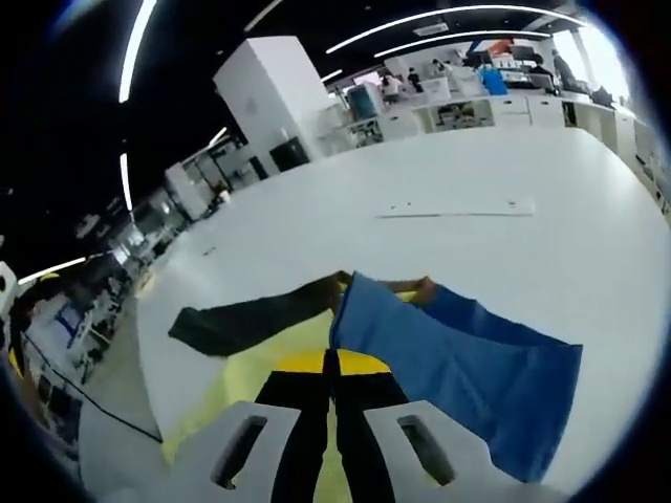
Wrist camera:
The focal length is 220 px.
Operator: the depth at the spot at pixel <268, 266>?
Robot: 46 centimeters
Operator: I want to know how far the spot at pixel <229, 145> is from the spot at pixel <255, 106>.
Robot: 338 centimeters
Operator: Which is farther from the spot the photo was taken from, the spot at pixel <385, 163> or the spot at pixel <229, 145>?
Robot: the spot at pixel <229, 145>
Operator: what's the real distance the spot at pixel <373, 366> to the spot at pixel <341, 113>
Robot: 265 centimeters
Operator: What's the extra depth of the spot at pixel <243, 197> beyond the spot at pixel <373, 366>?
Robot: 121 centimeters
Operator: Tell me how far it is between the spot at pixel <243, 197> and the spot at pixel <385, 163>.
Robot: 97 centimeters
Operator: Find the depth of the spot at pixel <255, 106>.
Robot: 242 centimeters
